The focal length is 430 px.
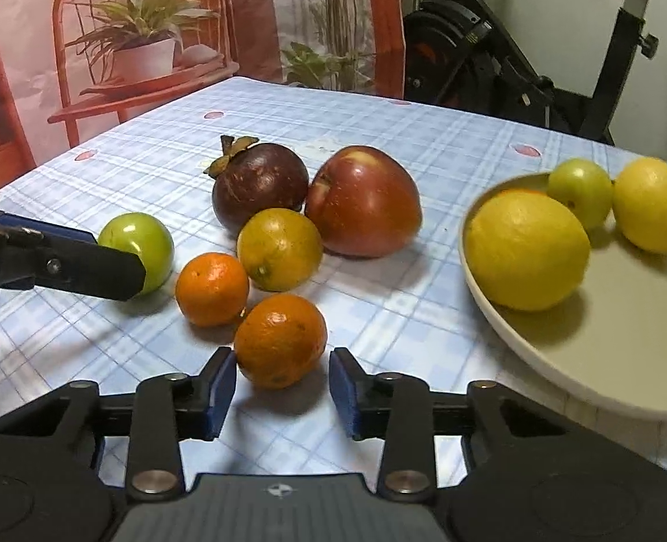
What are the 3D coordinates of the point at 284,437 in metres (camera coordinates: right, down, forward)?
(-0.018, 0.066, 0.161)

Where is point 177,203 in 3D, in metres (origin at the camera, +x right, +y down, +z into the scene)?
(-0.118, -0.051, 0.311)

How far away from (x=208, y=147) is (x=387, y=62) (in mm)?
897

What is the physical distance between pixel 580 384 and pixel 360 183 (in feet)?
0.449

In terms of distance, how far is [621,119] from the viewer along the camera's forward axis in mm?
953

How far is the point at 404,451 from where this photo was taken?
7.0cm

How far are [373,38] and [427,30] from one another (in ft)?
0.590

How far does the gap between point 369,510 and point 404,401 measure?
37mm

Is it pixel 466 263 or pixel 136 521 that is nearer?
pixel 136 521

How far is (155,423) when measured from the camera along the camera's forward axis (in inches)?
2.91

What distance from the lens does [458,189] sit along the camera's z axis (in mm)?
307

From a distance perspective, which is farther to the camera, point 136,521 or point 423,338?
point 423,338

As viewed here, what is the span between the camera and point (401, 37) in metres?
1.092

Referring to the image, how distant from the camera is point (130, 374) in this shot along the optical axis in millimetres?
184

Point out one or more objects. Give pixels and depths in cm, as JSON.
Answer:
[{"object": "printed backdrop", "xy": [145, 14], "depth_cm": 74.3}, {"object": "plate", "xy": [630, 332], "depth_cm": 18.0}]

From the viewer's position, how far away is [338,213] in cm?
21.7

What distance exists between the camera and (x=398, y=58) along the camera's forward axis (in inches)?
44.19
